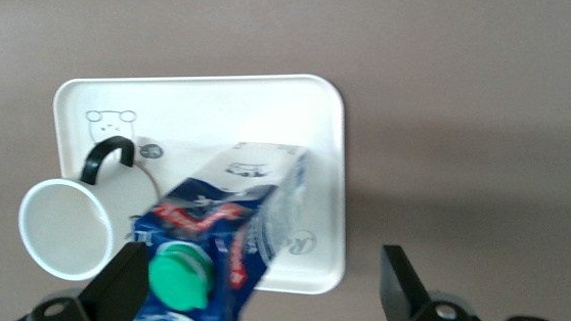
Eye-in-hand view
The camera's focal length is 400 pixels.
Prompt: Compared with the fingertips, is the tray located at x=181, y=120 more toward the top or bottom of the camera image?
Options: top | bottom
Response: top

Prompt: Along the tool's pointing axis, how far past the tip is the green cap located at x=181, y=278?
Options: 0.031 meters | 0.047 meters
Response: 0.031 meters

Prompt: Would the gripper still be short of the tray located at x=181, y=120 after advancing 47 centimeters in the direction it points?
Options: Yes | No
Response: No

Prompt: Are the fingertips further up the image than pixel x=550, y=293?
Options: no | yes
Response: yes

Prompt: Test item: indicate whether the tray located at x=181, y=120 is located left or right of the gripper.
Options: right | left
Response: left

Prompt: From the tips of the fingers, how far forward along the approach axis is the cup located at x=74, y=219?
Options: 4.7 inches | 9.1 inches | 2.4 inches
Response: 9.1 inches

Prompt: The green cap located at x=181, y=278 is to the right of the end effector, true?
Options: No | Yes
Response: No

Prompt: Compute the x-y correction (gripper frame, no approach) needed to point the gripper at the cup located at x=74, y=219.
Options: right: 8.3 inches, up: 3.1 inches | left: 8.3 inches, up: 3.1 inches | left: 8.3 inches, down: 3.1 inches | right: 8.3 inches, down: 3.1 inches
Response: left: 8.3 inches, down: 3.1 inches

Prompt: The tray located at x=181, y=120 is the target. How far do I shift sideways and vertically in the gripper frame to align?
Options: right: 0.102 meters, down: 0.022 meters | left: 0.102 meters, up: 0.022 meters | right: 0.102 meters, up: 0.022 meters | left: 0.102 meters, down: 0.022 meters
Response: left: 0.102 meters, up: 0.022 meters

